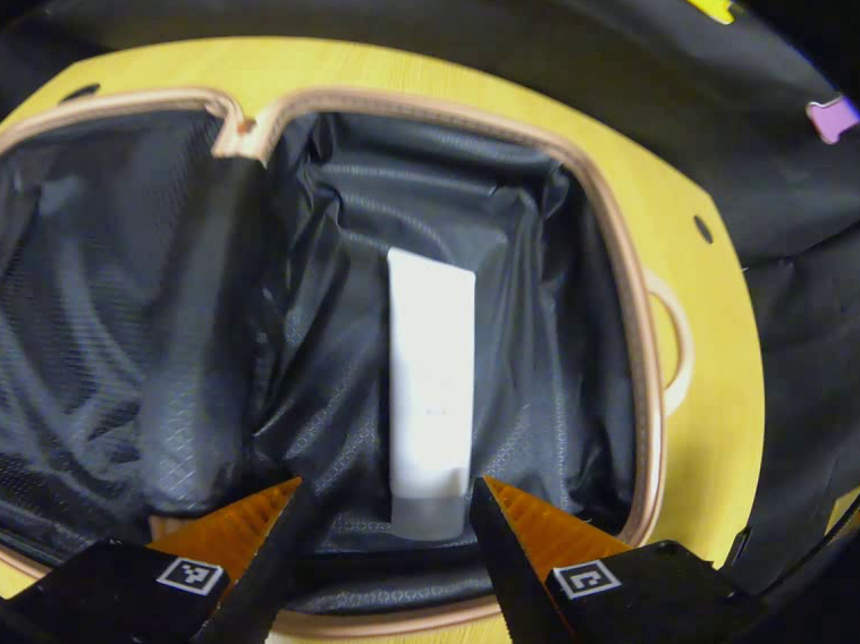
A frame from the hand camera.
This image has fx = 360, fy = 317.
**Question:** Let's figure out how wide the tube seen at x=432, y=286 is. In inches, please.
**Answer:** 1.6 inches

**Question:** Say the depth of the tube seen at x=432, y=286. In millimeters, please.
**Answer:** The depth is 197 millimeters.

